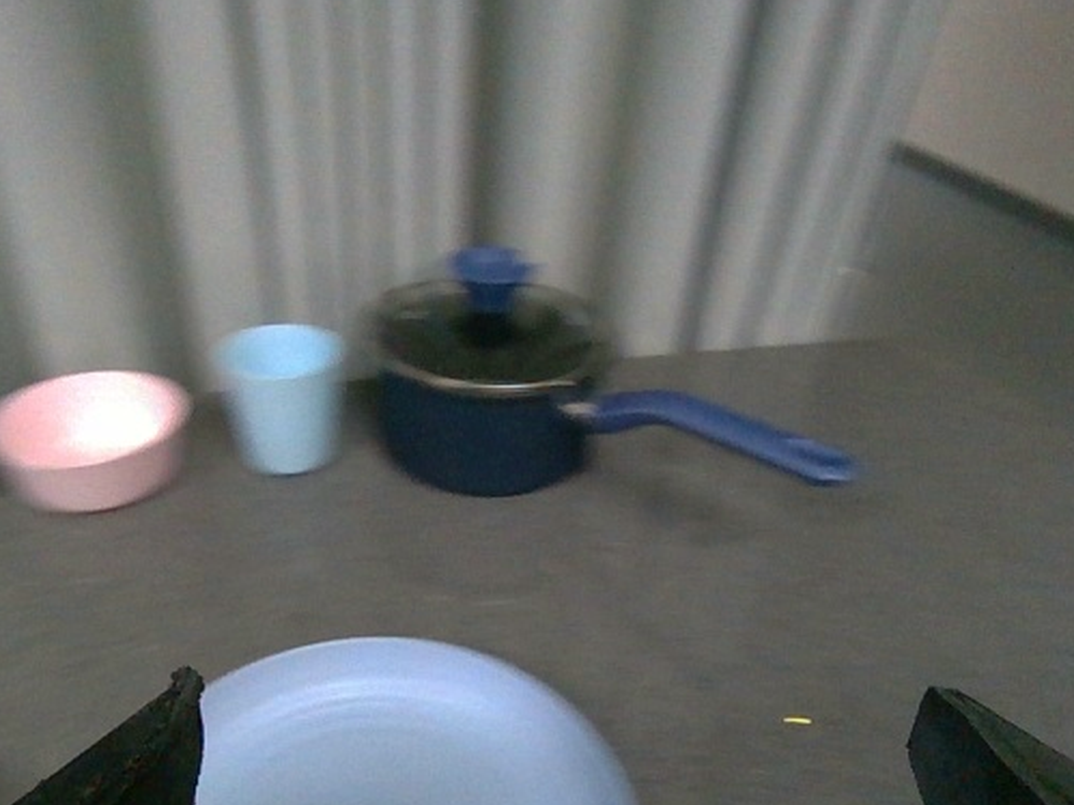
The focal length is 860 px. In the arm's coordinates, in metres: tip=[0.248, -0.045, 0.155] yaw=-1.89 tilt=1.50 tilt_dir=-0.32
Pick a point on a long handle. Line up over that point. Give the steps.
Long handle: at (616, 412)
Where the gripper would land: below the picture
Error right in the picture ≈ 0.075 m
Error up in the picture ≈ 0.399 m
Picture right, in the arm's axes = (cos(yaw), sin(yaw)) = (cos(-1.89), sin(-1.89)) = (-0.314, -0.949)
Picture up, in the arm's axes = (-sin(yaw), cos(yaw)) = (0.949, -0.314)
Move = error right × picture right + error up × picture up = 0.075 × (-0.314, -0.949) + 0.399 × (0.949, -0.314) = (0.355, -0.196) m
Target = tip + move = (0.248, -0.045) + (0.355, -0.196) = (0.603, -0.241) m
Distance to move = √(0.355² + (-0.196)²) = 0.406 m
Lined up to begin with (within 0.02 m)? 0.406 ≥ 0.02, so no
